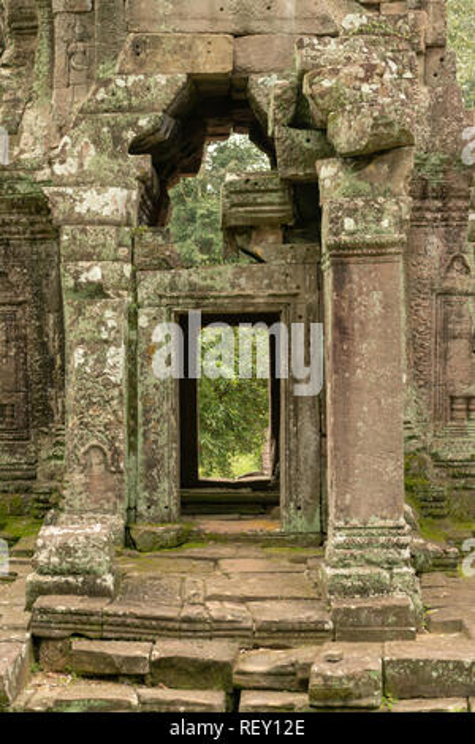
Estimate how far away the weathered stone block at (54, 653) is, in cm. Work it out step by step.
Opposite edges: (37, 656), (69, 656)
Physical size ≈ 19.1 cm
Apparent size = 69 − 37 = 32 px
Focal length ≈ 950 px
Distance from the camera = focal length × physical size / apparent size = 950 × 19.1 / 32 = 567.0 cm
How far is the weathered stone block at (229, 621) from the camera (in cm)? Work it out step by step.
Opposite edges: (208, 619), (252, 619)
Physical size ≈ 25.3 cm
Apparent size = 252 − 208 = 44 px
Distance from the camera = focal length × physical size / apparent size = 950 × 25.3 / 44 = 546.2 cm
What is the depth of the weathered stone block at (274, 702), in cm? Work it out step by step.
Opposite edges: (238, 702), (309, 702)
Physical size ≈ 37.5 cm
Apparent size = 309 − 238 = 71 px
Distance from the camera = focal length × physical size / apparent size = 950 × 37.5 / 71 = 501.8 cm
